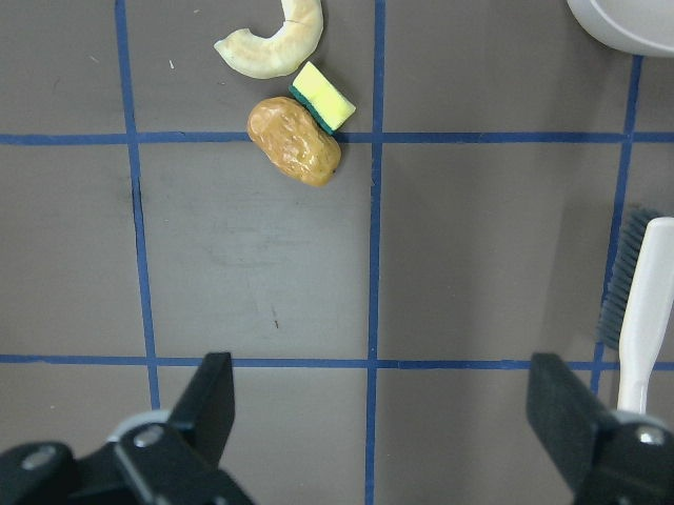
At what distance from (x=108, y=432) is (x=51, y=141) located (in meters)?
0.309

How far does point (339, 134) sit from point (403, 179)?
0.250ft

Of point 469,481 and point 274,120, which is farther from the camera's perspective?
point 469,481

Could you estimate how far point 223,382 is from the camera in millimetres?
130

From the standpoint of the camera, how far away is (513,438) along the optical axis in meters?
0.512

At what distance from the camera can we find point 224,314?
1.645 feet

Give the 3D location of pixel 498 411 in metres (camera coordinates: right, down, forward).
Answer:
(0.164, 0.168, 0.509)

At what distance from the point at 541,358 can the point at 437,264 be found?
356 mm

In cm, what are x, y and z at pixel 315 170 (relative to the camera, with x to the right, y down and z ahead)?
(-2.3, -7.1, 43.0)

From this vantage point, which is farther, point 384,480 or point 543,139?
point 384,480

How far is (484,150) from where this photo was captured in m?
0.471

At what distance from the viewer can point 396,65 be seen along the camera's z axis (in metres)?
0.459

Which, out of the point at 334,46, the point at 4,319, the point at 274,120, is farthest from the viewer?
the point at 4,319

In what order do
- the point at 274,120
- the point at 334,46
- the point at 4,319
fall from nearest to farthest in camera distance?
the point at 274,120
the point at 334,46
the point at 4,319

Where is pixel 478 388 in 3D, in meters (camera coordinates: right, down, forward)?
(0.142, 0.143, 0.506)

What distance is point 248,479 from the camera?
526 mm

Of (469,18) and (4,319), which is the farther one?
(4,319)

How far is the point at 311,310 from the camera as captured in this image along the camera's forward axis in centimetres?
49.9

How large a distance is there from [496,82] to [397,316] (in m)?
0.246

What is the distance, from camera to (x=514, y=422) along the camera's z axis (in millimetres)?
510

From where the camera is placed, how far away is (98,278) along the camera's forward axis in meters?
0.498

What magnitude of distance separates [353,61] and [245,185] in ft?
0.515

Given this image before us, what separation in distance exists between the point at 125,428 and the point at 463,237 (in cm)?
42.3
